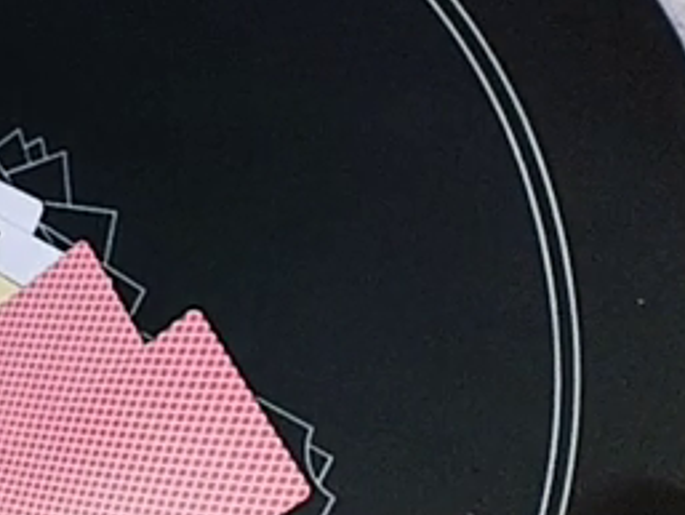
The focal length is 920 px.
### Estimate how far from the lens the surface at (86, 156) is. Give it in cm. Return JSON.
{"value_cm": 27.9}

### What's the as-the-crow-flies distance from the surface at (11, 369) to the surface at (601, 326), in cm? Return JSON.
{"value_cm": 17.8}

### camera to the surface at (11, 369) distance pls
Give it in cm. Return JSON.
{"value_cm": 27.9}

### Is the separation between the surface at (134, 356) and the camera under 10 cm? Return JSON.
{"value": false}

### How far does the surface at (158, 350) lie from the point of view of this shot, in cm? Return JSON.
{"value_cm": 26.4}

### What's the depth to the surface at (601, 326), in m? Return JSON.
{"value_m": 0.227}

